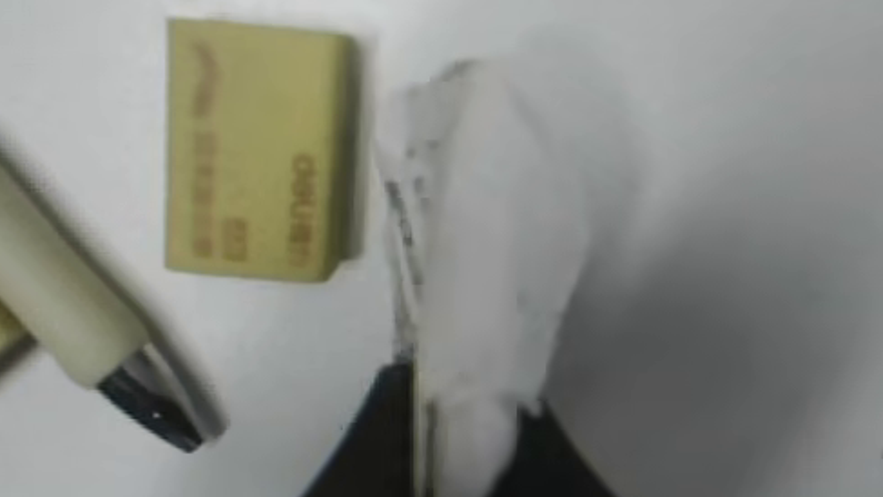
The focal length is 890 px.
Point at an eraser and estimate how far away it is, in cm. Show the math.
Pixel: (263, 98)
Endpoints: (253, 276), (266, 26)
Span in pixels = √((266 − 253)² + (276 − 26)²) = 250 px
True span ≈ 3.0 cm
Distance from the camera = focal length × true span / span in pixels = 890 × 3.0 / 250 = 10.7 cm
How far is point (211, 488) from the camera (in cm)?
13.2
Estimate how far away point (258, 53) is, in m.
0.104
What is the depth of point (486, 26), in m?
0.113
